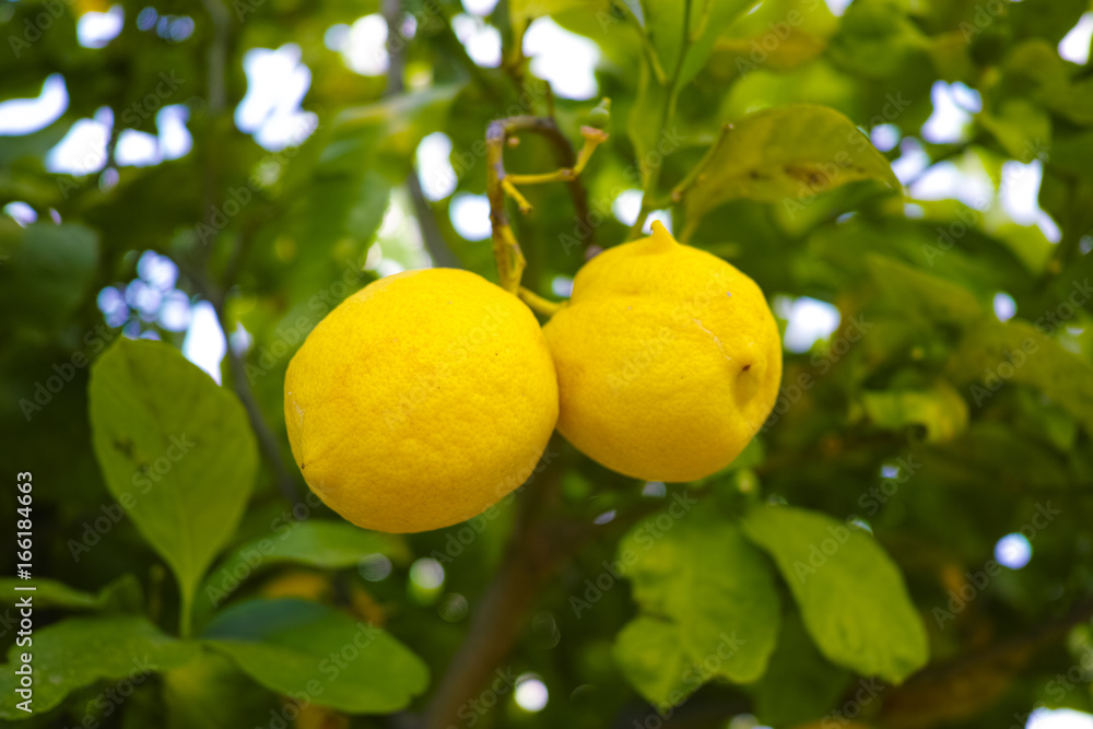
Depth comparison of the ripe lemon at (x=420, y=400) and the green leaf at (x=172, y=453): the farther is the green leaf.
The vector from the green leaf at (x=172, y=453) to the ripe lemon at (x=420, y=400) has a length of 0.134 m.
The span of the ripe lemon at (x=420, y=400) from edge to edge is 0.070 m.
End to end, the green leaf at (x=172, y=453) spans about 0.092 m.
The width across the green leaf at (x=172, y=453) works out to 0.050 m.
